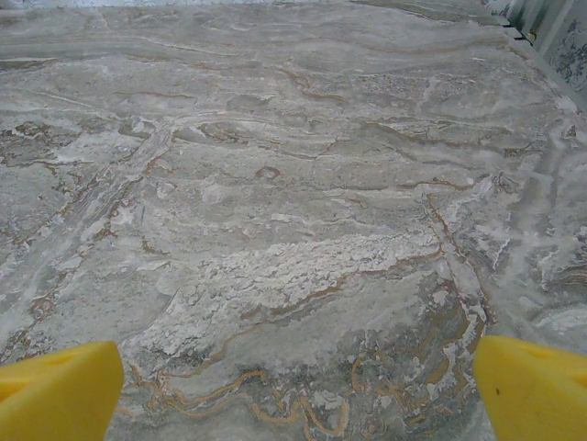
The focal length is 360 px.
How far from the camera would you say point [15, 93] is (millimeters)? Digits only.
279
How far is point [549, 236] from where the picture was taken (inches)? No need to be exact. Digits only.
8
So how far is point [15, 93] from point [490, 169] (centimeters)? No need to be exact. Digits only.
35
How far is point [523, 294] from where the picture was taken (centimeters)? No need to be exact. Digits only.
17
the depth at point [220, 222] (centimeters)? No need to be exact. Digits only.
20
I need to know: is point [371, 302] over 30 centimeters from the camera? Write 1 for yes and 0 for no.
0
